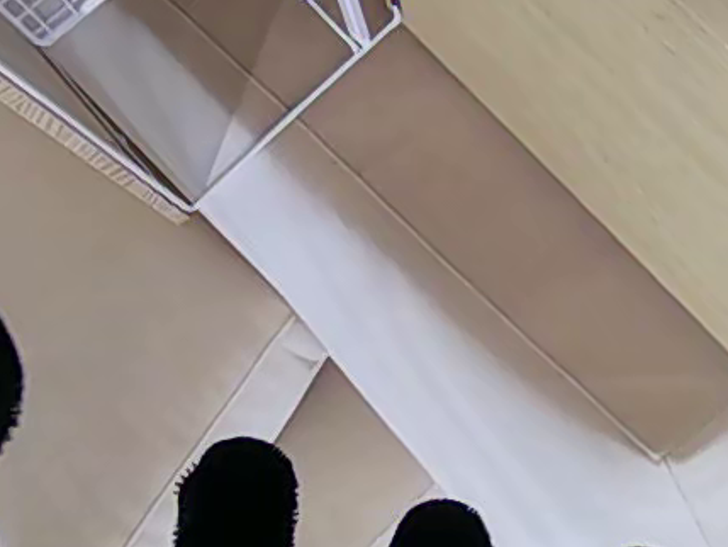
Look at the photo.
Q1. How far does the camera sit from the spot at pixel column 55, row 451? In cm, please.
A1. Approximately 52.0 cm.

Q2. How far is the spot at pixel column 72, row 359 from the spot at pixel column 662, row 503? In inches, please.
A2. ~13.4 in

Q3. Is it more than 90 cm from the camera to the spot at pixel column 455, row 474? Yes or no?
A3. No.

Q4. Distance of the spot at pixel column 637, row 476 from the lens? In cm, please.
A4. Looks like 49.6 cm.

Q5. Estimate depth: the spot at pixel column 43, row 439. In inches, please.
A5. It's about 20.5 in away.

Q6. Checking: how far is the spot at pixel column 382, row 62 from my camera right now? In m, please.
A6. Looks like 0.536 m.

